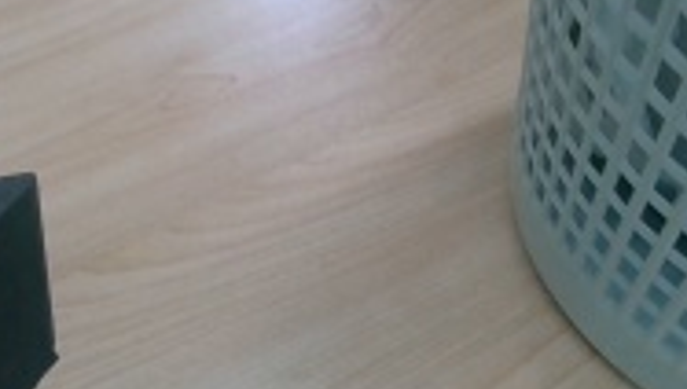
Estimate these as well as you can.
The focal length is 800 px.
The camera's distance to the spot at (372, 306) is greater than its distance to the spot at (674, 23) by 92 mm.
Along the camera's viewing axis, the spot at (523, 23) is 343 mm out.
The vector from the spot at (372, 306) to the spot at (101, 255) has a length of 89 mm.
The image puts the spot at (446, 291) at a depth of 257 mm.
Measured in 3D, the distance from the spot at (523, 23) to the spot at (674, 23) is 188 mm.
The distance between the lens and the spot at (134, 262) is 255 mm.
